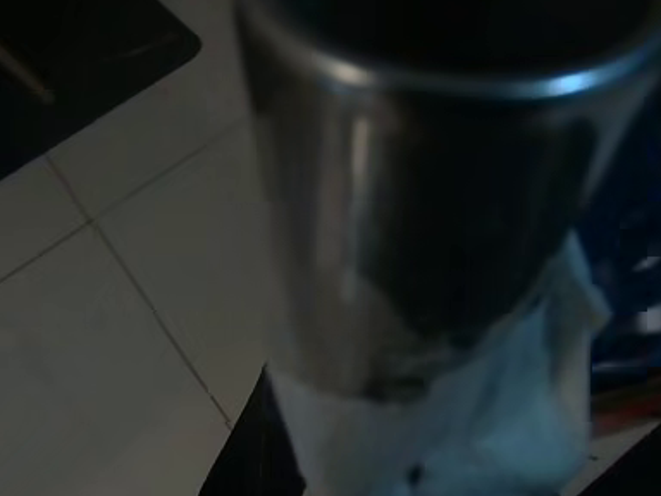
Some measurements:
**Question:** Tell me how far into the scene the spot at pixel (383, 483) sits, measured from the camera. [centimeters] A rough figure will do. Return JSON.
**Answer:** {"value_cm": 6}

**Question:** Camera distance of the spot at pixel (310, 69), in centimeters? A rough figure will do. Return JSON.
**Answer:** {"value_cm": 5}

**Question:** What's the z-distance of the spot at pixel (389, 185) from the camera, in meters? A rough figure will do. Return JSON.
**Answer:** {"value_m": 0.05}

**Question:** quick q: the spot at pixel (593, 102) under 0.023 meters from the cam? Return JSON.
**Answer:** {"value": false}

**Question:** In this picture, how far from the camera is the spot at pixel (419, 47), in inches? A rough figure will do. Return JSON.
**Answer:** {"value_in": 3}

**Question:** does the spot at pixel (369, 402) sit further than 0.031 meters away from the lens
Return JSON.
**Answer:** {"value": true}

